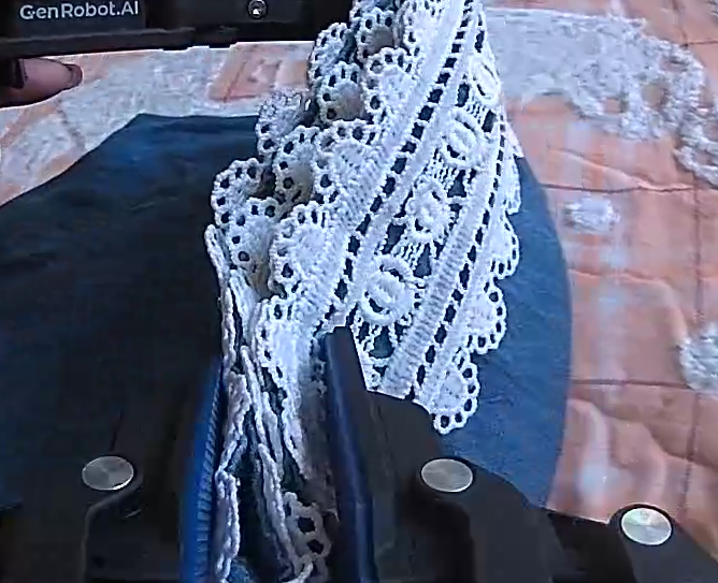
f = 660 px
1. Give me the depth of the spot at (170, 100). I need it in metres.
0.34 metres
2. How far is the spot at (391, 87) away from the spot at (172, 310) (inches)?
5 inches
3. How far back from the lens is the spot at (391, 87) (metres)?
0.14 metres
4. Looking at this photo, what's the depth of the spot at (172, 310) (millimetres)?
231 millimetres
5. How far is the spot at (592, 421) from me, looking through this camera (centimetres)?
18 centimetres
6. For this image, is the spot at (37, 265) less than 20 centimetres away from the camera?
no
